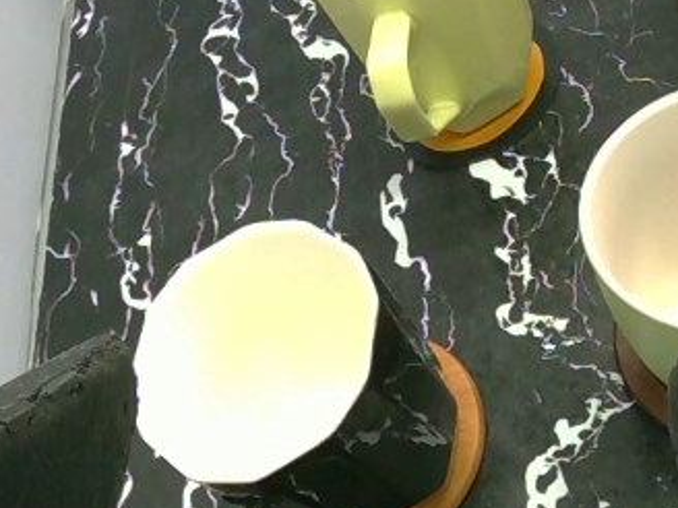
The camera sees pixel (63, 114) at a depth of 0.563 m.
The camera sees pixel (168, 496) at a depth of 0.400 m.
The camera sees pixel (216, 290) at a depth of 0.288 m.
The camera sees pixel (213, 42) at a depth of 0.539 m.
The camera sees pixel (125, 498) at a depth of 0.409 m.
The camera sees pixel (302, 292) at a depth of 0.276 m.
